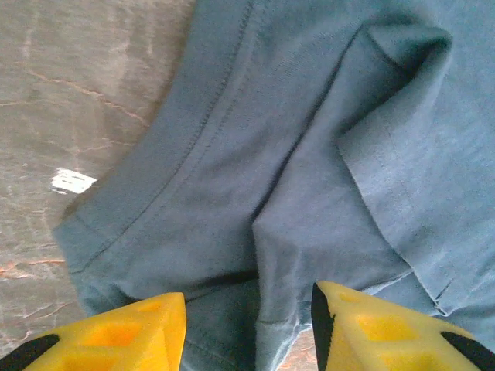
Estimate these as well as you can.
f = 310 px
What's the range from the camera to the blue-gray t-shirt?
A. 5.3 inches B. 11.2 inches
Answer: A
